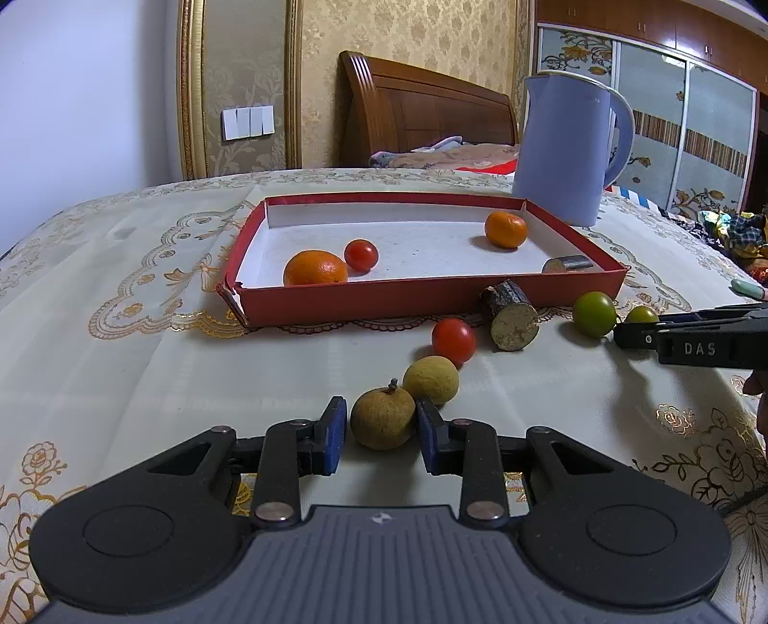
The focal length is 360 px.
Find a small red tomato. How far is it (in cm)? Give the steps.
Position in the image: (454, 341)
Edge pixels: (434, 328), (473, 352)
Apparent size = sqrt((473 - 434)**2 + (352 - 328)**2) = 46 px
Actual size ~ 2.7 cm
Depth = focal length * actual size / apparent size = 360 * 2.7 / 46 = 21.1 cm
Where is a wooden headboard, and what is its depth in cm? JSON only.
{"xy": [403, 107], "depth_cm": 130.4}
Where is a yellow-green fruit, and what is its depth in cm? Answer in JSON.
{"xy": [433, 378], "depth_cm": 17.1}
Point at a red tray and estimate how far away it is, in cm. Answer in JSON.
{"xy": [438, 258], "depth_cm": 32.1}
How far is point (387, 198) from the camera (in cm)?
38.1
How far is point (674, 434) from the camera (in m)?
0.15
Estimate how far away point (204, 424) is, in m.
0.16
